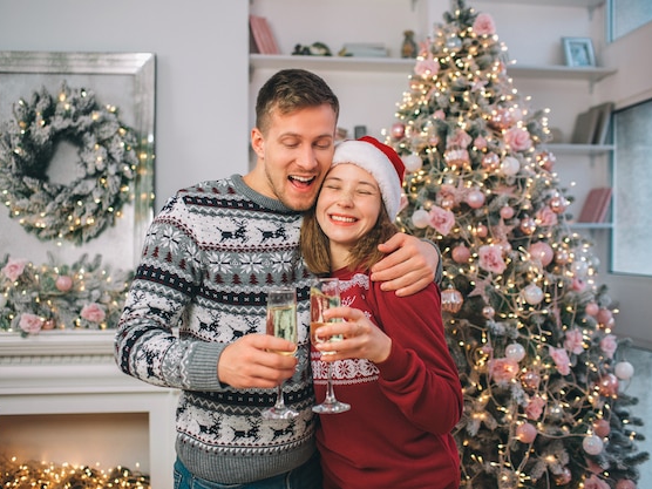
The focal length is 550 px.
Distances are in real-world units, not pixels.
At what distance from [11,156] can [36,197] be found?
27 cm

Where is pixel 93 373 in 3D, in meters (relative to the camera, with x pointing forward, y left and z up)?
(2.81, 1.18, -0.66)

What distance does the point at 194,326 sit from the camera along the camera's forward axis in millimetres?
1349

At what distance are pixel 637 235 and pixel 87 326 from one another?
377 cm

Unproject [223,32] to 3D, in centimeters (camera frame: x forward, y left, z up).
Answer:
(352, 65, 135)

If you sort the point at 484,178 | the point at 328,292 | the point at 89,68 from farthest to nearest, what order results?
the point at 89,68 → the point at 484,178 → the point at 328,292

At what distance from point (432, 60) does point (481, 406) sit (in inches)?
69.2

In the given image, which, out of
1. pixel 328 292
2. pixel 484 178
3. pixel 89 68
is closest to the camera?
pixel 328 292

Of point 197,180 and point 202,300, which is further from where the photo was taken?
point 197,180

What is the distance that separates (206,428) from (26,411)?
1975 millimetres

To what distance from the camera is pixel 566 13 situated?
171 inches

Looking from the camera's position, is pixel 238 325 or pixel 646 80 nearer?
pixel 238 325

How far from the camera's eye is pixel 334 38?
3.94 m

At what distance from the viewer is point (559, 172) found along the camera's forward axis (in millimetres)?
4328

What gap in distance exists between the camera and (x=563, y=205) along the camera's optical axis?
2.80 m

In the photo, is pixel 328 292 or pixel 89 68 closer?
pixel 328 292

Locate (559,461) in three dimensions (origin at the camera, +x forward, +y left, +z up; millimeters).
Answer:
(2574, -1082, -1004)

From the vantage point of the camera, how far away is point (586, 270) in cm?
280

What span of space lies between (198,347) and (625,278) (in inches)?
153

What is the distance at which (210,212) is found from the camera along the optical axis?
1374mm

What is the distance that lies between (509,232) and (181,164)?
6.58 ft

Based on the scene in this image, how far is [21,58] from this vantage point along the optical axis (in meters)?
3.32

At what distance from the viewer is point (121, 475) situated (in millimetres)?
2940
